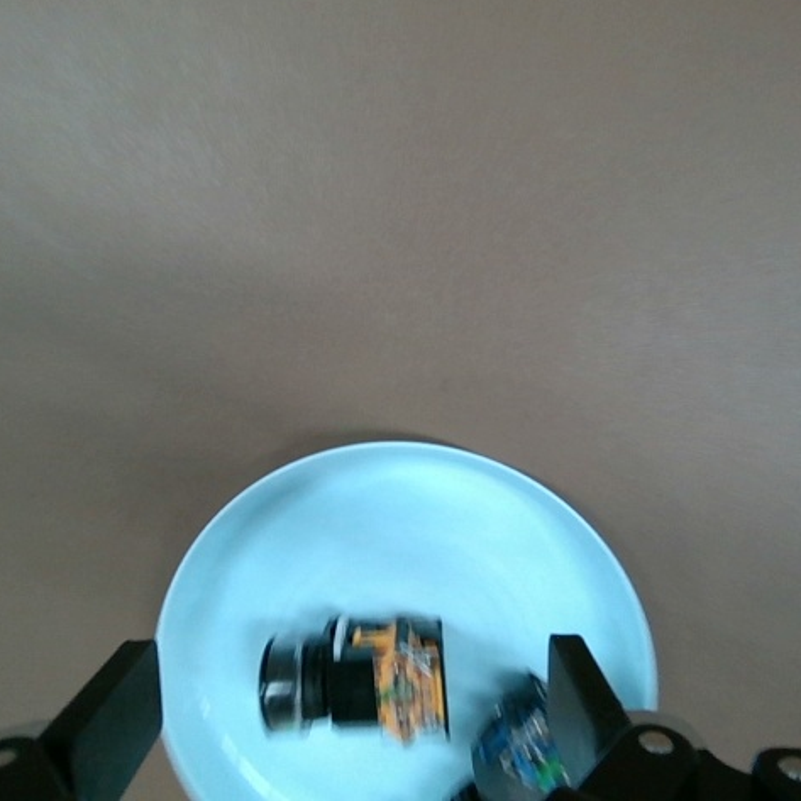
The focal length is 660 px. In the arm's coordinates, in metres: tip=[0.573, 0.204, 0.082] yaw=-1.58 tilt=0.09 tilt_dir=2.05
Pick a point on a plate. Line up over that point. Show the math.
Plate: at (395, 530)
Going straight down, the gripper lands at: (391, 534)
Offset right in the picture ≈ 0.002 m
Offset up in the picture ≈ 0.001 m
Picture right, in the arm's axes = (cos(yaw), sin(yaw)) = (cos(-1.58), sin(-1.58)) = (-0.009, -1.000)
Picture up, in the arm's axes = (-sin(yaw), cos(yaw)) = (1.000, -0.009)
Move = offset right * picture right + offset up * picture up = 0.002 * (-0.009, -1.000) + 0.001 * (1.000, -0.009) = (0.001, -0.002) m
Target = tip + move = (0.573, 0.204) + (0.001, -0.002) = (0.574, 0.202) m
Length of the move = sqrt(0.001^2 + (-0.002)^2) = 0.002 m
Lined up to begin with (within 0.02 m)? 0.002 < 0.02, so yes
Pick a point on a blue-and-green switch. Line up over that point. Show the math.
Blue-and-green switch: at (517, 744)
Going straight down, the gripper lands at: (391, 534)
Offset right in the picture ≈ 0.046 m
Offset up in the picture ≈ -0.070 m
Picture right, in the arm's axes = (cos(yaw), sin(yaw)) = (cos(-1.58), sin(-1.58)) = (-0.009, -1.000)
Picture up, in the arm's axes = (-sin(yaw), cos(yaw)) = (1.000, -0.009)
Move = offset right * picture right + offset up * picture up = 0.046 * (-0.009, -1.000) + (-0.070) * (1.000, -0.009) = (-0.070, -0.045) m
Target = tip + move = (0.573, 0.204) + (-0.070, -0.045) = (0.503, 0.159) m
Length of the move = sqrt((-0.070)^2 + (-0.045)^2) = 0.083 m
Lined up to begin with (within 0.02 m)? 0.083 >= 0.02, so no
